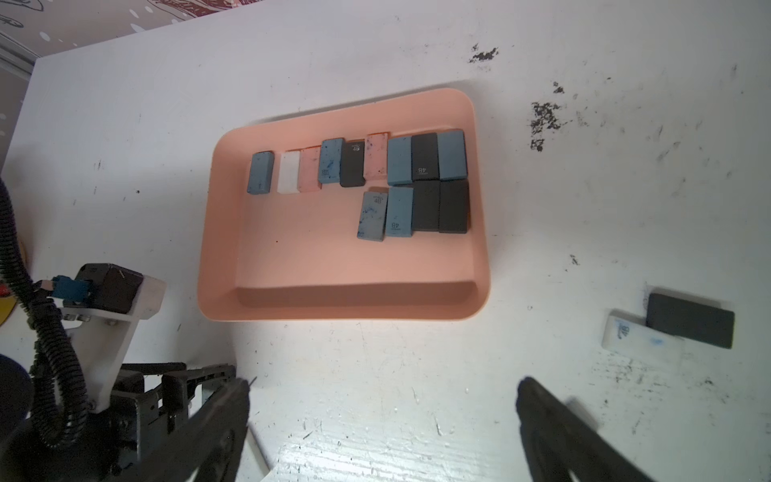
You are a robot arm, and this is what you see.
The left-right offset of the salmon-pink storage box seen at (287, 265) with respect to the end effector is one hundred four millimetres left.
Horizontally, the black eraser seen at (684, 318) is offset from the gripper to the right.
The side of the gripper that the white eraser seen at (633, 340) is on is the right.
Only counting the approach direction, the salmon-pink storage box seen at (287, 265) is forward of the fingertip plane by one hundred eighty-three millimetres.
